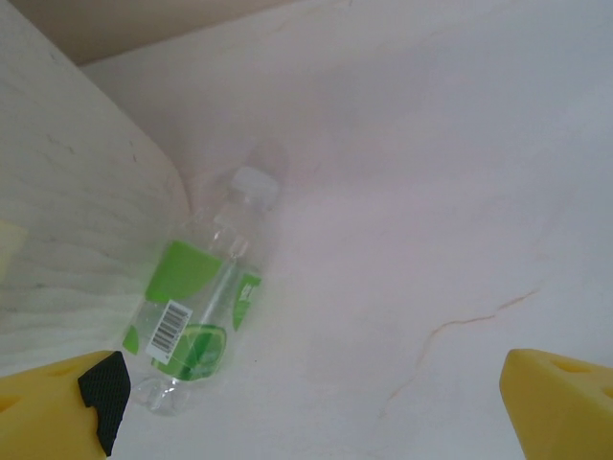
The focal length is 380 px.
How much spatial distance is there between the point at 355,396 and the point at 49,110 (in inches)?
9.17

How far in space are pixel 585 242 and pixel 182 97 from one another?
1.075 ft

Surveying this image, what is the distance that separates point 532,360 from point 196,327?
0.182 meters

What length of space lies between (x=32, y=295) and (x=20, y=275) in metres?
0.014

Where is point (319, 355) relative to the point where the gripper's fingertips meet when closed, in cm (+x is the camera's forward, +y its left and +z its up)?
(16.5, -0.7, -5.1)

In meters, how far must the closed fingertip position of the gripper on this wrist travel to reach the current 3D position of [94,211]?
0.144

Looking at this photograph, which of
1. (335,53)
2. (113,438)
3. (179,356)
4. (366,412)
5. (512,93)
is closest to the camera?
(113,438)

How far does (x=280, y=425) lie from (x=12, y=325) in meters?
0.172

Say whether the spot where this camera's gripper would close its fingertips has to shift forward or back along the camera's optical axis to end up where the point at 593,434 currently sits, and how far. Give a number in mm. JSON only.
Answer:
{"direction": "back", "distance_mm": 29}

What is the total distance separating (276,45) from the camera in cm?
32.2

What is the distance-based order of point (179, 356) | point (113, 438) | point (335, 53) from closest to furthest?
point (113, 438)
point (179, 356)
point (335, 53)

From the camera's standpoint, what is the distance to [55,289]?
0.534 ft

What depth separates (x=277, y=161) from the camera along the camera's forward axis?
0.974ft

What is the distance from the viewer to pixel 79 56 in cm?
36.0

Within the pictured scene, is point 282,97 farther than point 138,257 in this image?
Yes

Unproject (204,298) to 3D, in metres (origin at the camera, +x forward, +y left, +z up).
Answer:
(0.226, 0.062, -0.041)

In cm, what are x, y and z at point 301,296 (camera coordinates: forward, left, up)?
(27.0, 0.4, -4.8)

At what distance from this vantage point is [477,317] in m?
0.246

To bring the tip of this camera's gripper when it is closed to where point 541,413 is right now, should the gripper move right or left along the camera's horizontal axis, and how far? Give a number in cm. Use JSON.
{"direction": "right", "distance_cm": 4.8}

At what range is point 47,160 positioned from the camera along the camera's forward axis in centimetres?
15.0

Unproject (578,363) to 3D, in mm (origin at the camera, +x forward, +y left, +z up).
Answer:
(80, -59, -29)

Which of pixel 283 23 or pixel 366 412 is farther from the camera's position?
pixel 283 23

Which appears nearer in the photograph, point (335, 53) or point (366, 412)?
point (366, 412)

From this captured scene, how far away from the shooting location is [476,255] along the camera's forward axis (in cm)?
25.5

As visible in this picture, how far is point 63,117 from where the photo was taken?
0.170 m

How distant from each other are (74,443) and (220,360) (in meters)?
0.200

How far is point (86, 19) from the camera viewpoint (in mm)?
326
